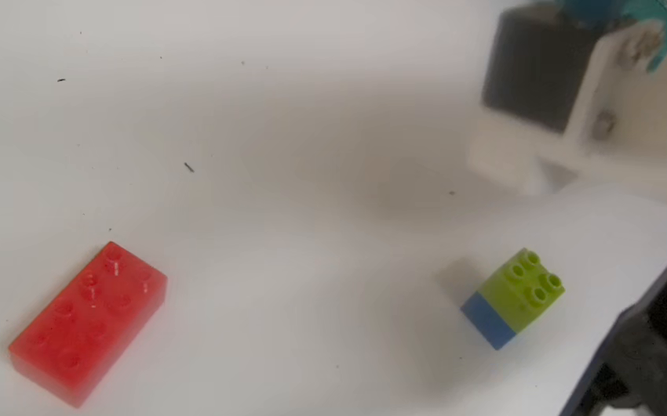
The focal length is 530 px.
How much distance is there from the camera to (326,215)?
1.042ft

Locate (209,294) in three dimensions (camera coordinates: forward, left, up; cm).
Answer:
(25.9, 6.3, -4.2)

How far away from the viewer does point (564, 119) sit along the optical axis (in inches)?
6.14

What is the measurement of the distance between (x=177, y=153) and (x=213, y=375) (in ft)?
0.43

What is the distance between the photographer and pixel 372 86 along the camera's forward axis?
0.41 m

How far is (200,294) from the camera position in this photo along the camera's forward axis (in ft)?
0.84

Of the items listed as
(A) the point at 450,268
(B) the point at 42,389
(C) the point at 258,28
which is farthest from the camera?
(C) the point at 258,28

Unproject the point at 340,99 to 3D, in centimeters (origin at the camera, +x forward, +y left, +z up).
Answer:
(39.2, -0.4, 6.9)

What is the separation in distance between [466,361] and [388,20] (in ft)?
0.98

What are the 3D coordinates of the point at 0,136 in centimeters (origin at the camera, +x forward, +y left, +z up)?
(27.6, 17.4, 3.3)

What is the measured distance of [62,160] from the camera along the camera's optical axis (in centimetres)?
27.9

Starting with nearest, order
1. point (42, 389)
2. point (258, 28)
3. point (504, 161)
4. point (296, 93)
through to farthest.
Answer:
point (504, 161), point (42, 389), point (296, 93), point (258, 28)

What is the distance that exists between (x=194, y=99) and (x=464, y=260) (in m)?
0.19

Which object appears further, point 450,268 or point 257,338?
point 450,268

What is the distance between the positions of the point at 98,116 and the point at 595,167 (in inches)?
10.26

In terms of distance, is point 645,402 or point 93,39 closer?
point 645,402

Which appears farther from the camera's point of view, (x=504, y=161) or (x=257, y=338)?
(x=257, y=338)

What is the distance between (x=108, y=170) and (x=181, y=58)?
10.7 cm

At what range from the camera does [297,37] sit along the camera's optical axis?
16.54 inches

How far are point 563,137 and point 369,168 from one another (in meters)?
0.20

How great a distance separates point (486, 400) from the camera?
275 millimetres

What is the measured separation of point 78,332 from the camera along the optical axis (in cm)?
20.7

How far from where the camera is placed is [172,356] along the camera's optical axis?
0.23 meters
